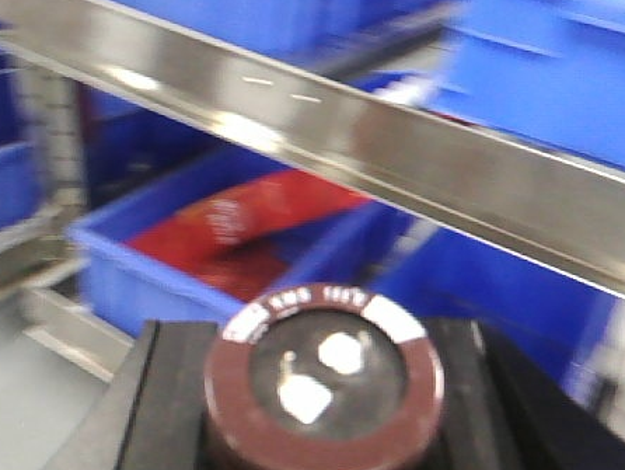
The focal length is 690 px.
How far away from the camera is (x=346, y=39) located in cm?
80.4

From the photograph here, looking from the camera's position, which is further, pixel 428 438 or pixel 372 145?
pixel 372 145

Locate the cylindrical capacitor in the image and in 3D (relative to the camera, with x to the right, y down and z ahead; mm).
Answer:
(323, 394), at (1, 19, 86)

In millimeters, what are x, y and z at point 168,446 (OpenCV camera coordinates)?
(-17, 25, 84)

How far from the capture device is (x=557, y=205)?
570mm

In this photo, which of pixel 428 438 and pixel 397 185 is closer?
pixel 428 438

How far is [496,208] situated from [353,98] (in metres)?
0.162

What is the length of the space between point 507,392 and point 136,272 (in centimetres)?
93.6

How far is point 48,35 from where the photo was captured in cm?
88.7

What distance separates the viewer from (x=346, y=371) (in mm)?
89

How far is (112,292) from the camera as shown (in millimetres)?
1072

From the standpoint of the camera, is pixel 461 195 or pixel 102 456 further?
pixel 461 195

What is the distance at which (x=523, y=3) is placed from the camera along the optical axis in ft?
1.906

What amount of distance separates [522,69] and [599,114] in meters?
0.075

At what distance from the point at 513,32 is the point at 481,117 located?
0.083 meters

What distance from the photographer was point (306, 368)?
0.292 ft

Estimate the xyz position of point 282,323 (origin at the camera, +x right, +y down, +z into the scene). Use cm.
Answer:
(-0.4, 1.1, 9.2)

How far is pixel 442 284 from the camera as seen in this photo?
98.5 cm
